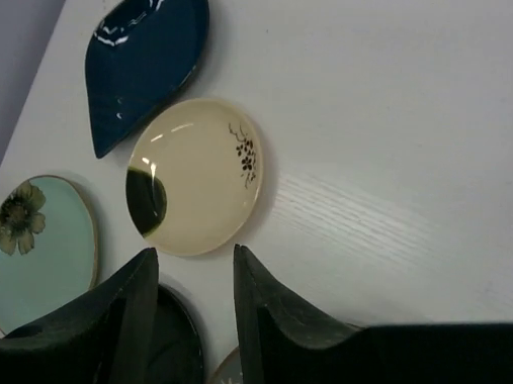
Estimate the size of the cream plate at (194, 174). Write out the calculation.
Physical span ≈ 14.8 cm
Opposite edges: (194, 99), (194, 255)
Apparent span = 255 - 99 = 156 px
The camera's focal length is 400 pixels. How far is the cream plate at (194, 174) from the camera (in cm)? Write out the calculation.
Depth = focal length * physical span / apparent span = 400 * 14.8 / 156 = 37.9 cm
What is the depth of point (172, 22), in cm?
41.1
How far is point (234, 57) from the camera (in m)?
0.384
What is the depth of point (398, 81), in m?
0.304
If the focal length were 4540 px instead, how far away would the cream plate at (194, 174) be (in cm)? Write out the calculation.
Depth = focal length * physical span / apparent span = 4540 * 14.8 / 156 = 430.7 cm
